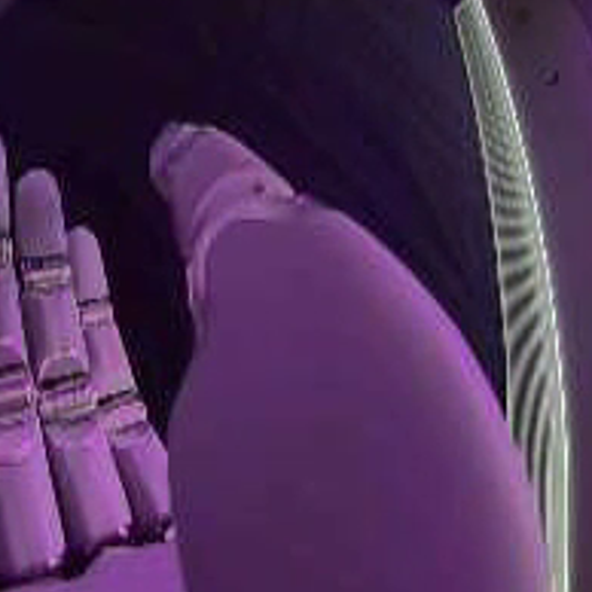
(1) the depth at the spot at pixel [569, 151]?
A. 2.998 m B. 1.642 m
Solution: B
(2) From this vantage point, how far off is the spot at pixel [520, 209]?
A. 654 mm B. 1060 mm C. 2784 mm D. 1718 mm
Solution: D
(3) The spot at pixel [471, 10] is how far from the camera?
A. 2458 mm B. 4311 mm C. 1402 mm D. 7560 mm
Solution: A
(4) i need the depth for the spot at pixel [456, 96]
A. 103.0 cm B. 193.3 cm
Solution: B
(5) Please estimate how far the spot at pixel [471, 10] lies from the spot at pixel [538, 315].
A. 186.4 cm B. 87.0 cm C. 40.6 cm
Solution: A
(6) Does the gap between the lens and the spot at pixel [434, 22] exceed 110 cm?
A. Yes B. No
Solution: A
